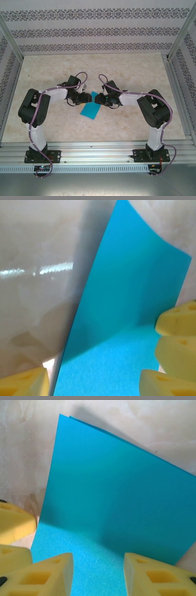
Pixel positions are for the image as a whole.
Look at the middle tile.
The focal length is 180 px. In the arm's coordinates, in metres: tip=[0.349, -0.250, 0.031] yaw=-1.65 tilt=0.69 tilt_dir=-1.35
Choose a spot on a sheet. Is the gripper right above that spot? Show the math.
Sheet: at (128, 305)
Going straight down, the gripper lands at: (78, 365)
Offset right in the picture ≈ 0.037 m
Offset up in the picture ≈ 0.030 m
Picture right, in the arm's axes = (cos(yaw), sin(yaw)) = (cos(-1.65), sin(-1.65)) = (-0.079, -0.997)
Picture up, in the arm's axes = (-sin(yaw), cos(yaw)) = (0.997, -0.079)
Move = offset right × picture right + offset up × picture up = 0.037 × (-0.079, -0.997) + 0.030 × (0.997, -0.079) = (0.027, -0.039) m
New position = tip + move = (0.349, -0.250) + (0.027, -0.039) = (0.376, -0.289) m
Length of the move = √(0.027² + (-0.039)²) = 0.047 m
Lined up (within 0.02 m)? 0.047 ≥ 0.02, so no
